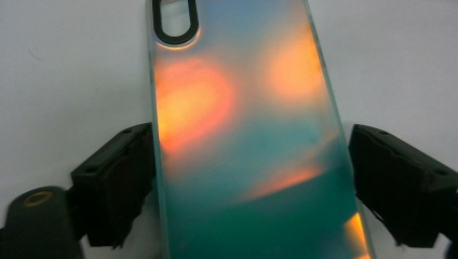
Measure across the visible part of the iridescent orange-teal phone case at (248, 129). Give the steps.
True span ≈ 7.0 cm
Edges: (153, 135), (340, 125)
Span in the image = √((340 − 153)² + (135 − 125)²) = 187 px
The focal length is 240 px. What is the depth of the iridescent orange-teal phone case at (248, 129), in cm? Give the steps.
Distance from the camera = focal length × true span ÷ span in the image = 240 × 7.0 ÷ 187 = 9.0 cm
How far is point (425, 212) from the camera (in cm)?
6.1
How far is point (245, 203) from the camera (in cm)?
8.3
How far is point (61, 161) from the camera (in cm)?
10.0
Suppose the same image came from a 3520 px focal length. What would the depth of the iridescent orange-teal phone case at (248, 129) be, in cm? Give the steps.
Distance from the camera = focal length × true span ÷ span in the image = 3520 × 7.0 ÷ 187 = 131.8 cm
